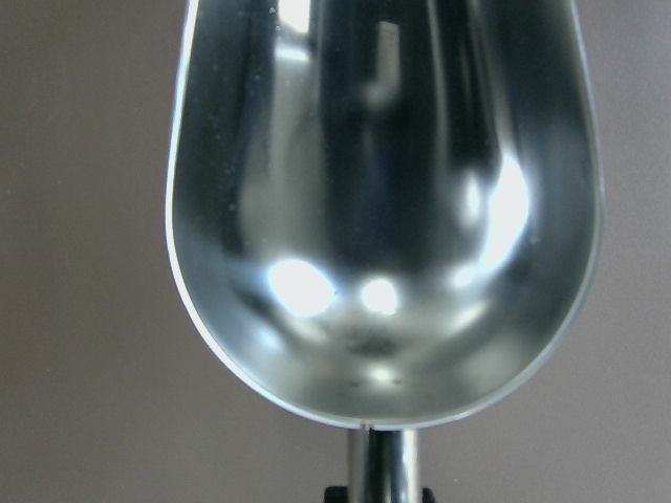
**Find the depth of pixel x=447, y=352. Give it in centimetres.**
Approx. 14.1 cm.

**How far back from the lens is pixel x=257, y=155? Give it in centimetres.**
Approx. 14.9 cm.

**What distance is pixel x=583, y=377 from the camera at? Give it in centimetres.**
Approx. 26.8 cm.

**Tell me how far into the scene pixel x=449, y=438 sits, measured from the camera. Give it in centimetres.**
Approx. 27.5 cm.

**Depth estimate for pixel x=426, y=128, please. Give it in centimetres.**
Approx. 15.4 cm.

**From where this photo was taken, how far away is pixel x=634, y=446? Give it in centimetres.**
Approx. 27.4 cm.

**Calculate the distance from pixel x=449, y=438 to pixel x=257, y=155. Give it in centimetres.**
Approx. 20.5 cm.

